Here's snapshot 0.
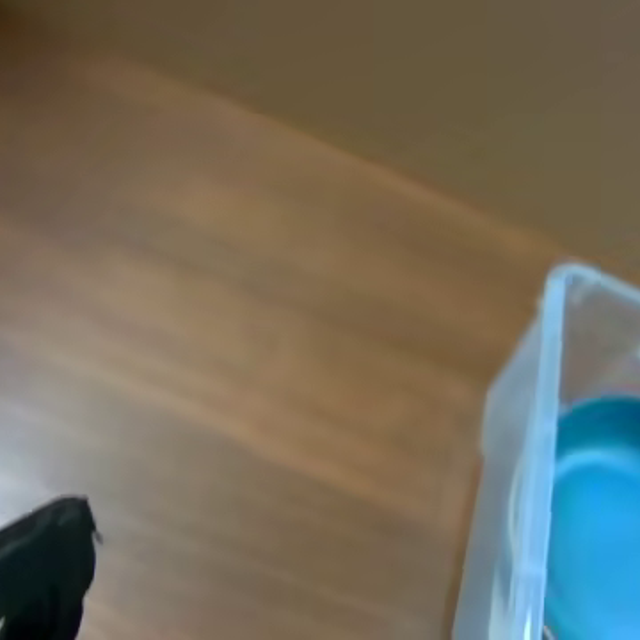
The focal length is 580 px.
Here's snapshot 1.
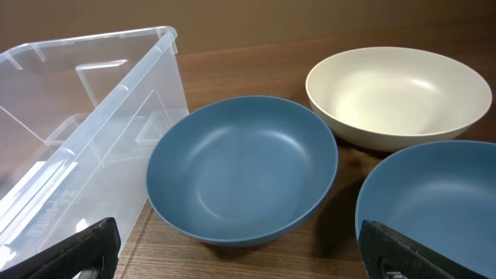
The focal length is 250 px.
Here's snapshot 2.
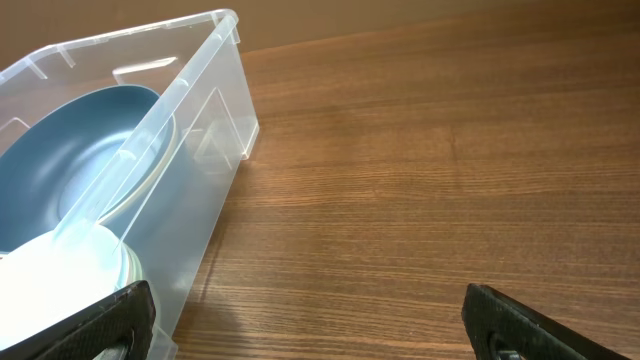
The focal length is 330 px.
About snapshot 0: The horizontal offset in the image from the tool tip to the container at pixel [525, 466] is 0.078 m to the right.
